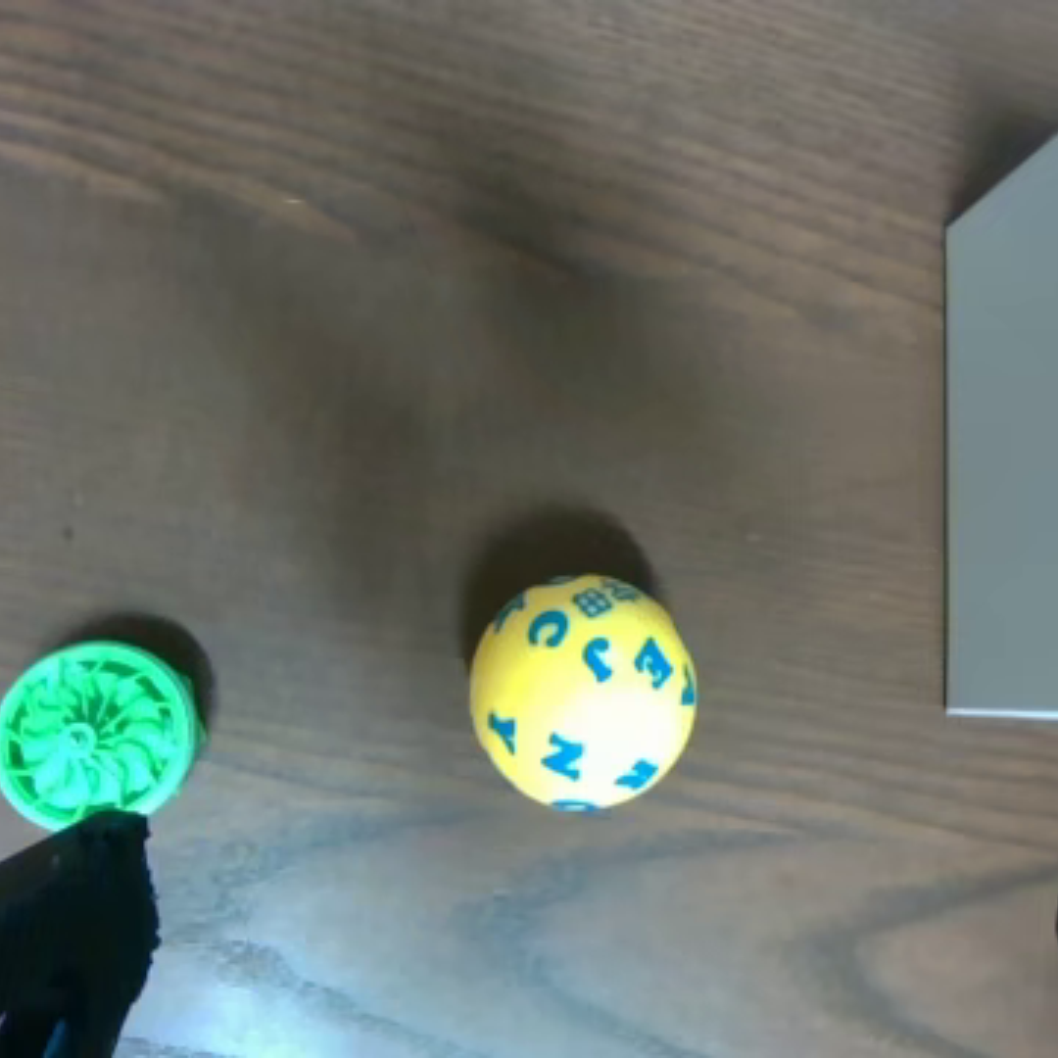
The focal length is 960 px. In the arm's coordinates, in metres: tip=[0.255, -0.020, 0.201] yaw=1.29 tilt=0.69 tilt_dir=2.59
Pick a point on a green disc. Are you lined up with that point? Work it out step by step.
Green disc: pixel (95, 724)
Going straight down, the gripper lands at: (443, 768)
Gap right in the picture ≈ -0.096 m
Gap up in the picture ≈ 0.013 m
Picture right, in the arm's axes = (cos(yaw), sin(yaw)) = (cos(1.29), sin(1.29)) = (0.277, 0.961)
Picture up, in the arm's axes = (-sin(yaw), cos(yaw)) = (-0.961, 0.277)
Move = gap right × picture right + gap up × picture up = -0.096 × (0.277, 0.961) + 0.013 × (-0.961, 0.277) = (-0.039, -0.089) m
Goal = tip + move = (0.255, -0.020) + (-0.039, -0.089) = (0.216, -0.109) m
Length of the move = √((-0.039)² + (-0.089)²) = 0.097 m
Lined up (within 0.02 m)? 0.097 ≥ 0.02, so no
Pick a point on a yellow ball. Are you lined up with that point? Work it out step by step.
Yellow ball: pixel (583, 686)
Going straight down, the gripper lands at: (443, 768)
Gap right in the picture ≈ 0.031 m
Gap up in the picture ≈ 0.023 m
Picture right, in the arm's axes = (cos(yaw), sin(yaw)) = (cos(1.29), sin(1.29)) = (0.277, 0.961)
Picture up, in the arm's axes = (-sin(yaw), cos(yaw)) = (-0.961, 0.277)
Move = gap right × picture right + gap up × picture up = 0.031 × (0.277, 0.961) + 0.023 × (-0.961, 0.277) = (-0.014, 0.036) m
Goal = tip + move = (0.255, -0.020) + (-0.014, 0.036) = (0.241, 0.016) m
Length of the move = √((-0.014)² + 0.036²) = 0.039 m
Lined up (within 0.02 m)? 0.039 ≥ 0.02, so no
